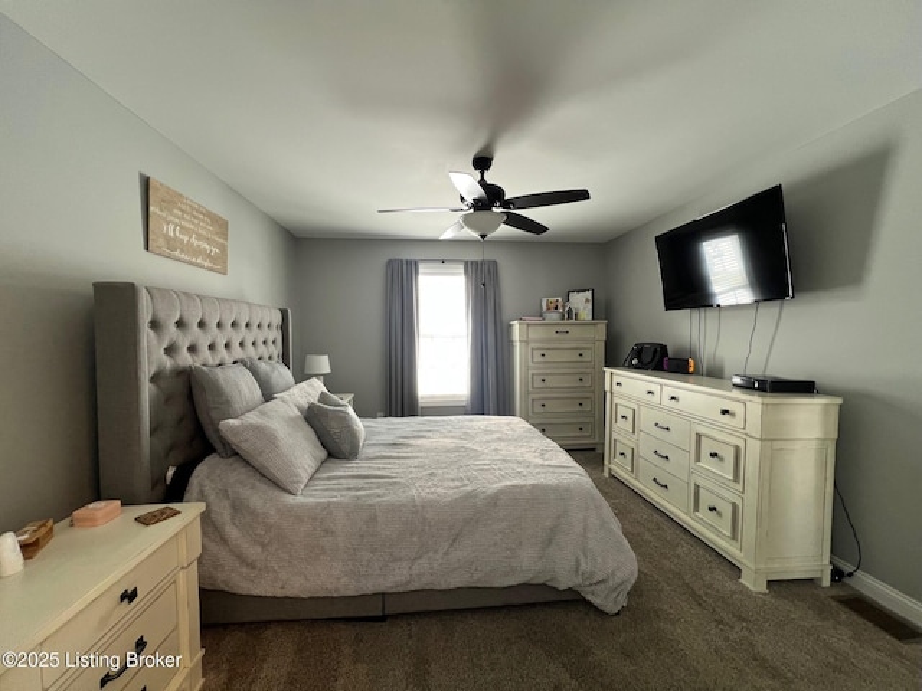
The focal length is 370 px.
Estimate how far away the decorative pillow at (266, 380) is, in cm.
240.0
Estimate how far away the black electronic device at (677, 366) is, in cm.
310.9
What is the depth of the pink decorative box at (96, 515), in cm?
125.7
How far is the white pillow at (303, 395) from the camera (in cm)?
237.3
